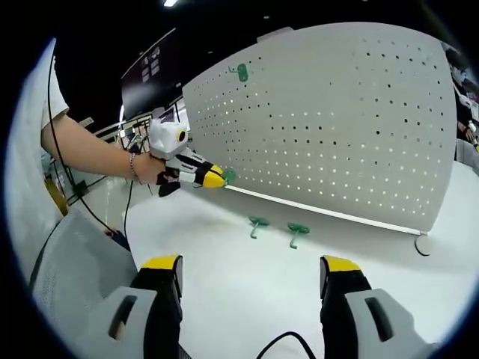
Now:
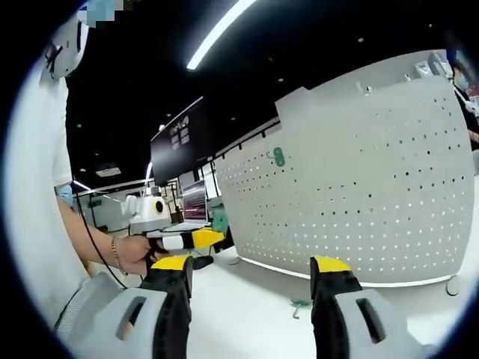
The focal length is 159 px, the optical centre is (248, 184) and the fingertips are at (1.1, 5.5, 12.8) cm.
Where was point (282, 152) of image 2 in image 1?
[246, 68]
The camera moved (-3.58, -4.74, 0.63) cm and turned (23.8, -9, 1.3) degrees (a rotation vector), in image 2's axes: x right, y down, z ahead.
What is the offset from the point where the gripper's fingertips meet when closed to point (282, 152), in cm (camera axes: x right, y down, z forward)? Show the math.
Same point in image 1: (246, 68)
Lens distortion: too large to triangulate
Depth by eye ~ 34.4 cm
Right of the camera ~ 7.5 cm
Down from the camera ~ -7.2 cm
From the fingertips = (right, down, depth) - fingertips = (7.5, -7.2, 34.4) - (1.1, 5.5, 12.8) = (6.4, -12.7, 21.6) cm
If I closed now, would that point be between the fingertips? no
